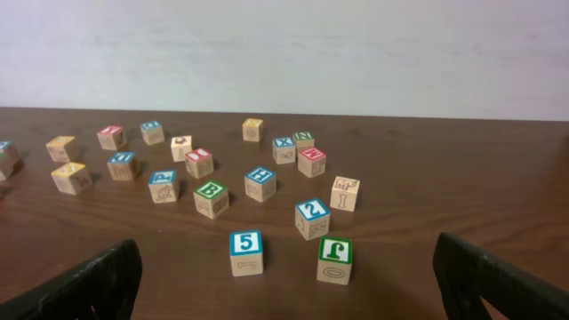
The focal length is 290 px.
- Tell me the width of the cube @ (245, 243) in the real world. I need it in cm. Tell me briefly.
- Maybe 2.9 cm.
